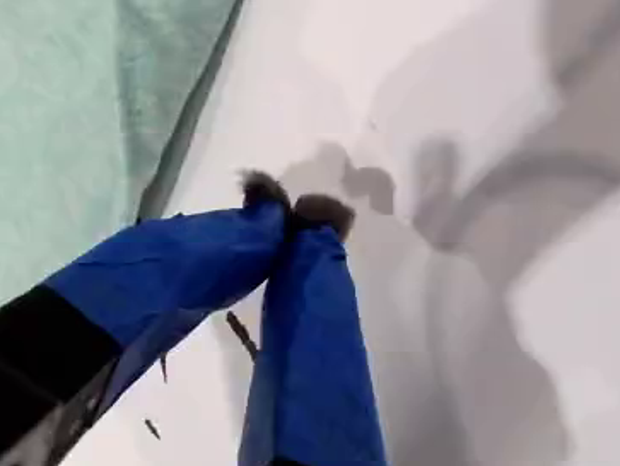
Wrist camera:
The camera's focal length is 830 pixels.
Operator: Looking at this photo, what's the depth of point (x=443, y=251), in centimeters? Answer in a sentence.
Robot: The z-distance from the camera to point (x=443, y=251) is 19.6 centimeters.
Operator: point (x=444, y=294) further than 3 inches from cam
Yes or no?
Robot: Yes.
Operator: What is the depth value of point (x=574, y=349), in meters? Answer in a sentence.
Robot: Point (x=574, y=349) has a depth from the camera of 0.184 meters.
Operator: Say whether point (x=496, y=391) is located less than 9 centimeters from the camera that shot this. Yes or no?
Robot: No.
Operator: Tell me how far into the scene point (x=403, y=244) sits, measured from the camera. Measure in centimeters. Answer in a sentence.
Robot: Point (x=403, y=244) is at a depth of 20.1 centimeters.
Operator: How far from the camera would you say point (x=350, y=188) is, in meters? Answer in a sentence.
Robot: Seen from the camera, point (x=350, y=188) lies at a depth of 0.206 meters.
